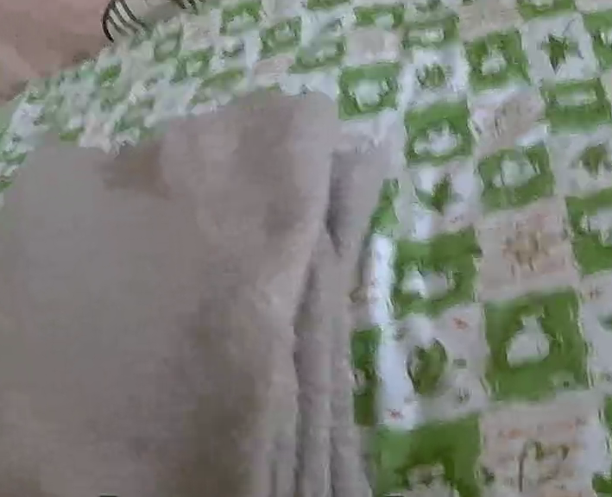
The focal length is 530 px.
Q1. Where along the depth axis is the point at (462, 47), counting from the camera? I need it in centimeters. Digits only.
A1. 31.3

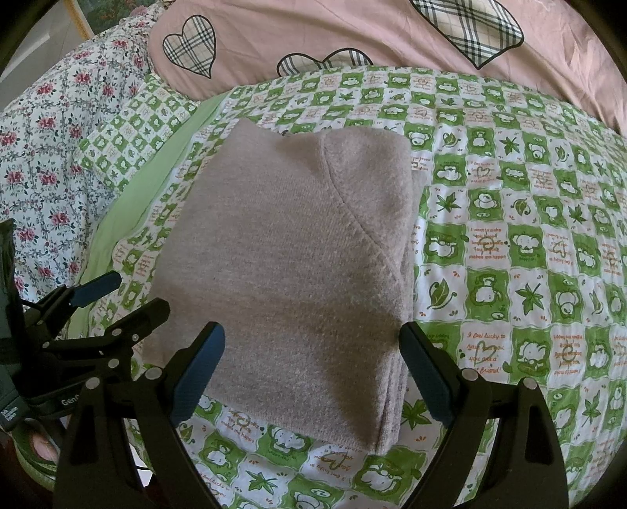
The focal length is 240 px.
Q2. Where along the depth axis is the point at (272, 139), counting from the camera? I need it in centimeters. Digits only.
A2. 26.5

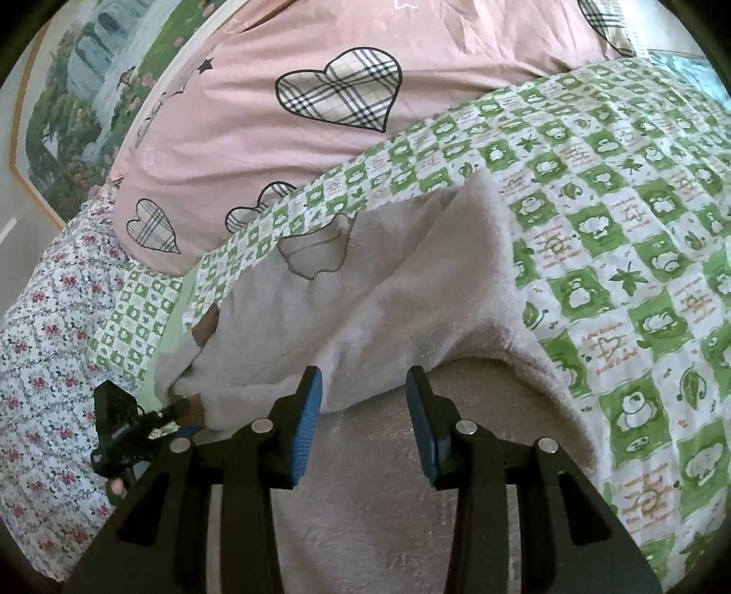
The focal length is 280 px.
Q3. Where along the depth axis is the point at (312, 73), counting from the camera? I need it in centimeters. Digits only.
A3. 33.4

